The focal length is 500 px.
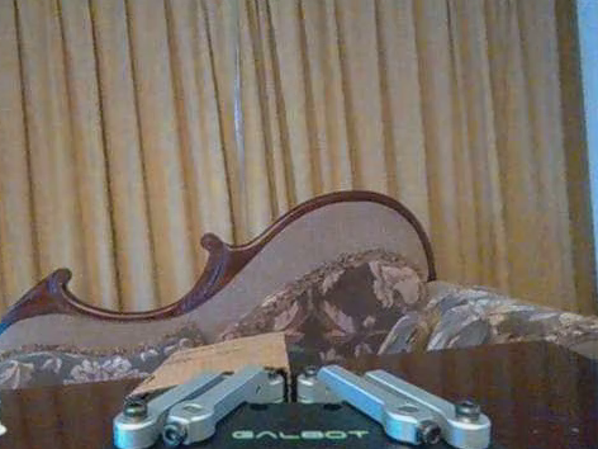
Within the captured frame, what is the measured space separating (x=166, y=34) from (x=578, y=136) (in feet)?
6.61

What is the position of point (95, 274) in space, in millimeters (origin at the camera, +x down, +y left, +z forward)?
(235, 953, 2250)

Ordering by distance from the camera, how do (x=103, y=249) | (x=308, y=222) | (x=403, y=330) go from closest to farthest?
(x=403, y=330) → (x=308, y=222) → (x=103, y=249)

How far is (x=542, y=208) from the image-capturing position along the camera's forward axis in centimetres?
251.4

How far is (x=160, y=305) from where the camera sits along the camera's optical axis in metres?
2.31

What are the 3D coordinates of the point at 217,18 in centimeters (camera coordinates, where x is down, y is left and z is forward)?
(-95.9, 38.3, 232.3)

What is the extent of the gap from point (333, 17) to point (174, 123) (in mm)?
913

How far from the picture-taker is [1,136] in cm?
221.6

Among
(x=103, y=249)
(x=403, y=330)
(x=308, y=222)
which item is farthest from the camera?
(x=103, y=249)

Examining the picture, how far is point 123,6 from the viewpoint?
7.470 feet

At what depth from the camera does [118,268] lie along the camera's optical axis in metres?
2.27

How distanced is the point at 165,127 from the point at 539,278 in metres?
1.95

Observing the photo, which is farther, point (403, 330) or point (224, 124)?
point (224, 124)

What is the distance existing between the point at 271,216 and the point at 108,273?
2.658 ft

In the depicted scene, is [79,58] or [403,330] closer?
[403,330]

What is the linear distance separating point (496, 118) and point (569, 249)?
0.73 meters

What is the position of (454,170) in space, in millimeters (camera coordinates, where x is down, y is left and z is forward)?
(-257, -744, 2467)

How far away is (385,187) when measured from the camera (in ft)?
7.96

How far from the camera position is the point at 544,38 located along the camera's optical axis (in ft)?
8.28

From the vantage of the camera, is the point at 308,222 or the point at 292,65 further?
the point at 292,65

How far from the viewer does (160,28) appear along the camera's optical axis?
90.29 inches

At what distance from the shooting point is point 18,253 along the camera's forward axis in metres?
2.22

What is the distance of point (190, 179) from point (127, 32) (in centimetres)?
74.1
